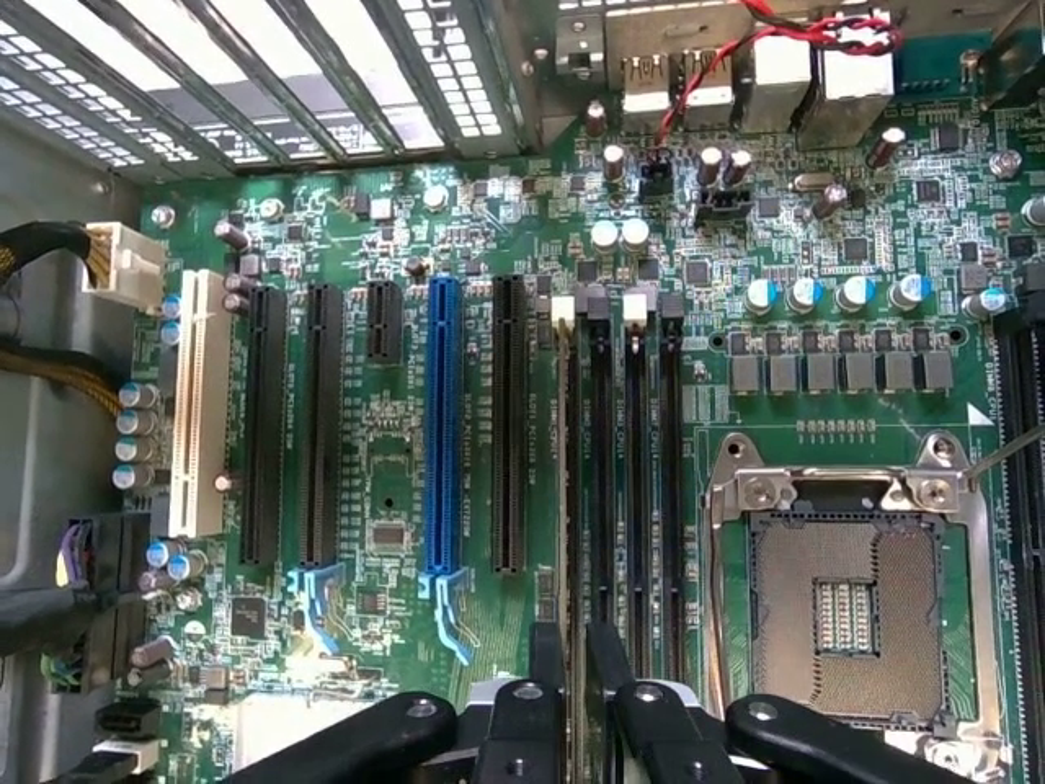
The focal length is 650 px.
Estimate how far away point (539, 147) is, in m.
0.208
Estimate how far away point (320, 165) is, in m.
0.218
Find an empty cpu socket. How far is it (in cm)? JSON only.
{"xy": [851, 613], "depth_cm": 18.0}
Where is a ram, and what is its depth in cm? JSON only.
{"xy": [562, 539], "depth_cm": 19.2}
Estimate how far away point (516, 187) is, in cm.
20.9
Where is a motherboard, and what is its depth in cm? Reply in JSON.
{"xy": [376, 490], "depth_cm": 20.7}
